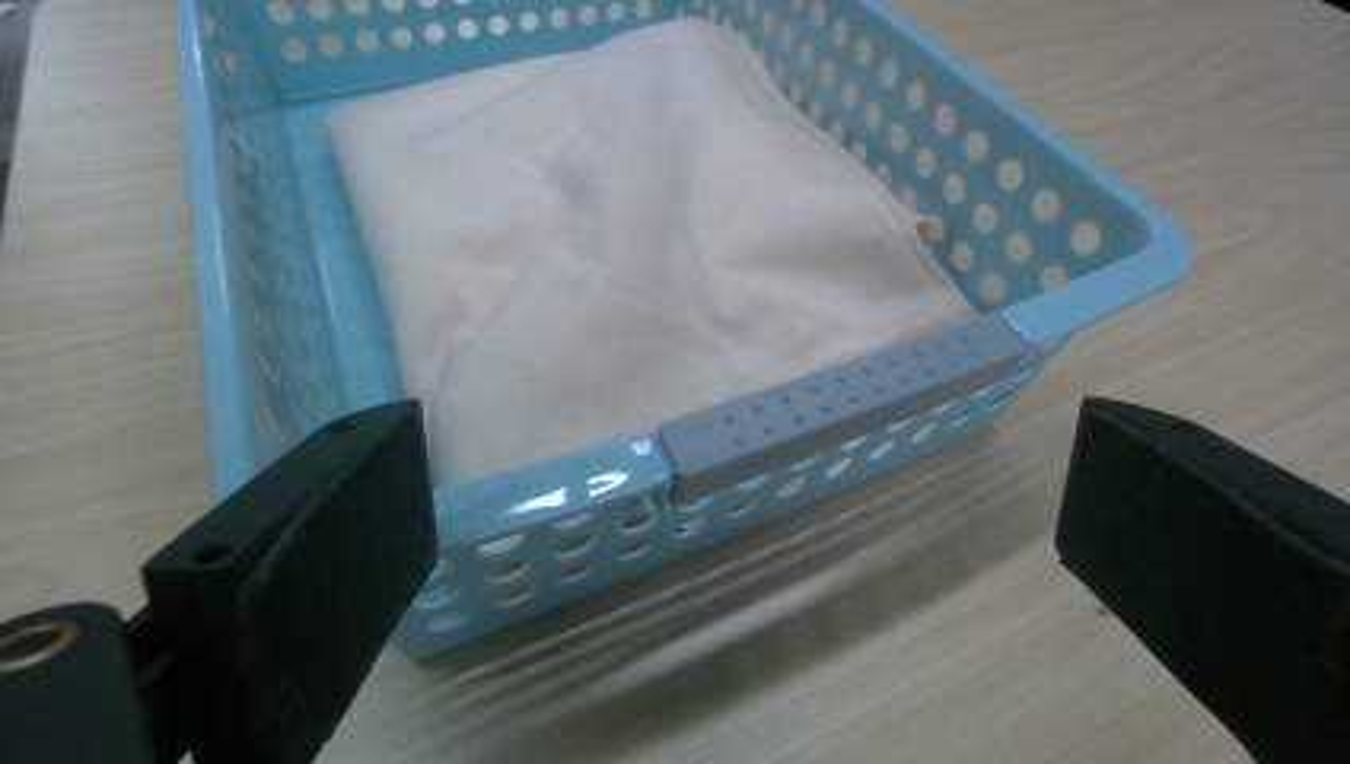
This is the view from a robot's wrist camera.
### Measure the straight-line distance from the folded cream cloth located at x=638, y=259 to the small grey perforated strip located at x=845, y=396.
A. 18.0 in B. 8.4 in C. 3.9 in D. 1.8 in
C.

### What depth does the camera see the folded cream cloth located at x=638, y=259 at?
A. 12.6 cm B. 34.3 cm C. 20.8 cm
C.

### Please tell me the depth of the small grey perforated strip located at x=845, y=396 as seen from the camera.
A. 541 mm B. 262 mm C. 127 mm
C.

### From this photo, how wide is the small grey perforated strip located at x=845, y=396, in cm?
1.5 cm

